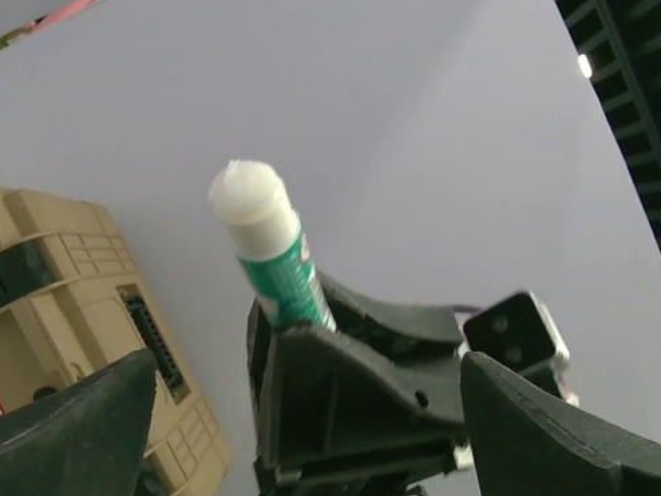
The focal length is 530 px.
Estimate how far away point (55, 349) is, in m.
0.539
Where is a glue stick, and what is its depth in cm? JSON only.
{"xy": [249, 197], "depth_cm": 12.2}
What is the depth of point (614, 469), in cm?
6.9
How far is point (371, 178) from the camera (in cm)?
79.0
